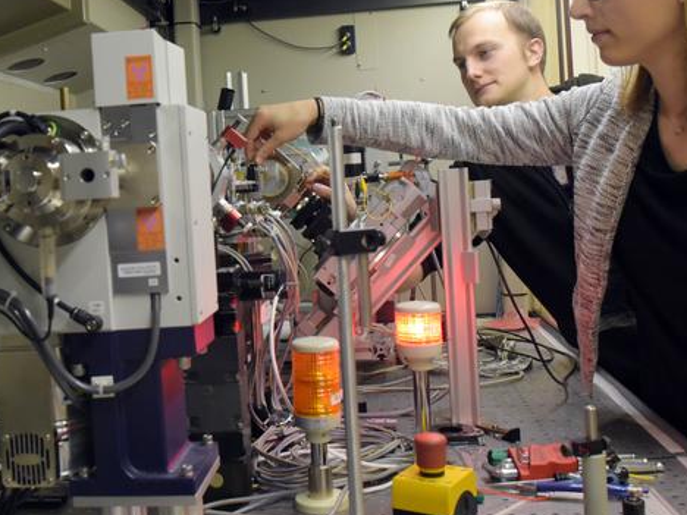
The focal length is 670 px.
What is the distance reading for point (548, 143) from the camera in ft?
4.67

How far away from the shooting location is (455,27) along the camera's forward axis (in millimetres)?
1978

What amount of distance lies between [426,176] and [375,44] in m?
1.70

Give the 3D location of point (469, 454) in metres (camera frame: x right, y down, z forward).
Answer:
(0.22, 0.35, 1.25)

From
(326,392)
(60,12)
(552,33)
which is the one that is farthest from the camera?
(552,33)

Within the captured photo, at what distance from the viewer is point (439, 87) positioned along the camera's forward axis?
311cm

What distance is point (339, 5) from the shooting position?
3058 millimetres

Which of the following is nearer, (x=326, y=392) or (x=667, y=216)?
(x=326, y=392)

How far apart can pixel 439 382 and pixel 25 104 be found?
154 cm

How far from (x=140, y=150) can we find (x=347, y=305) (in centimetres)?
28

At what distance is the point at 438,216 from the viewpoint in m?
1.48

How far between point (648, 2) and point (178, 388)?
3.11 ft

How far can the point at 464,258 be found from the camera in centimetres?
139

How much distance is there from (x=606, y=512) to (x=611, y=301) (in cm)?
67

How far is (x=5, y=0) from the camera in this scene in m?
1.61

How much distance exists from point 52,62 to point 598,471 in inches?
75.7

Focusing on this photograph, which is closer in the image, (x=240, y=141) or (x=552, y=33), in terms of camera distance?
(x=240, y=141)

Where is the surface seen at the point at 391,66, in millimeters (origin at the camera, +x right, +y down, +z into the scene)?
(222, -898, 3109)

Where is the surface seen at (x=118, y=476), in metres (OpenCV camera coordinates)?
(-0.25, 0.24, 0.76)

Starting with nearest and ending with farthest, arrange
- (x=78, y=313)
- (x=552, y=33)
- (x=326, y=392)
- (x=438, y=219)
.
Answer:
(x=78, y=313), (x=326, y=392), (x=438, y=219), (x=552, y=33)

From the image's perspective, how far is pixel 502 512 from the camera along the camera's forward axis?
102cm

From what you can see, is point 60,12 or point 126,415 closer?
point 126,415

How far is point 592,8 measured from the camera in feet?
3.75
